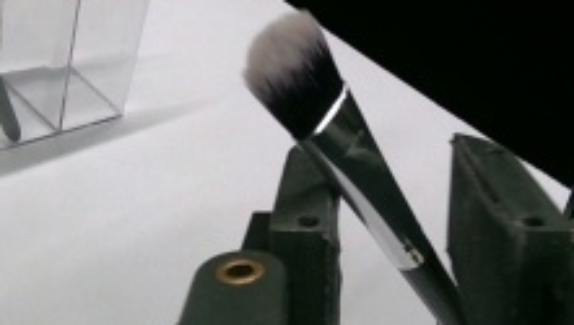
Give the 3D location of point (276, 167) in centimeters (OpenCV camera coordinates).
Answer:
(-0.5, 0.3, 34.2)

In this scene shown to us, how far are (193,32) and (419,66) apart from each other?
0.601 m

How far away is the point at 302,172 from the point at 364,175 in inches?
0.65

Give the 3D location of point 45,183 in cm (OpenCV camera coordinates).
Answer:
(-11.2, 0.9, 27.4)

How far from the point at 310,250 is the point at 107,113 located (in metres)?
0.267

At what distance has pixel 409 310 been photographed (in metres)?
0.282

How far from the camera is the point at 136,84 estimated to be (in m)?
0.362

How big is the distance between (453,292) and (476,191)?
0.060 feet

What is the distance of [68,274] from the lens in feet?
0.782

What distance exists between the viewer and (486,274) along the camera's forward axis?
0.084 m

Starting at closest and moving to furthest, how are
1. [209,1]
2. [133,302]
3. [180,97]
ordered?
[133,302]
[180,97]
[209,1]

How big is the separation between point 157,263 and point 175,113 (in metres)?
0.120

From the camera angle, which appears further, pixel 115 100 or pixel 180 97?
pixel 180 97

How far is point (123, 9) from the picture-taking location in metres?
0.279

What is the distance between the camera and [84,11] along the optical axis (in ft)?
0.858

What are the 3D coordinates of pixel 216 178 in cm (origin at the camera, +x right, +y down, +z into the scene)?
(-3.8, 0.8, 31.5)

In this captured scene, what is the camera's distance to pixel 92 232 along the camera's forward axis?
26.0 centimetres

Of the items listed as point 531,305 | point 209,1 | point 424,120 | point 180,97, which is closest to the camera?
point 531,305

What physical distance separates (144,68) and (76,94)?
0.092 m

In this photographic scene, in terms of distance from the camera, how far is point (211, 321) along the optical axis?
0.064m

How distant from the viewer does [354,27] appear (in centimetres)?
103.2

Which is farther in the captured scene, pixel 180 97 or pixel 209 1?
pixel 209 1
